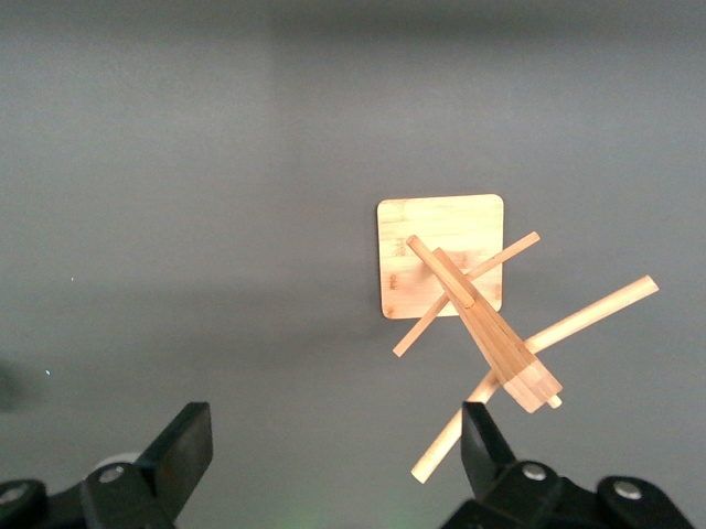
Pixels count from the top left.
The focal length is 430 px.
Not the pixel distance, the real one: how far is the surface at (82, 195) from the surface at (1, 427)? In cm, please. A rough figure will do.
38 cm
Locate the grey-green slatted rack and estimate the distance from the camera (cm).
grey-green slatted rack not visible
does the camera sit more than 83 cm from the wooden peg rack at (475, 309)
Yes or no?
no
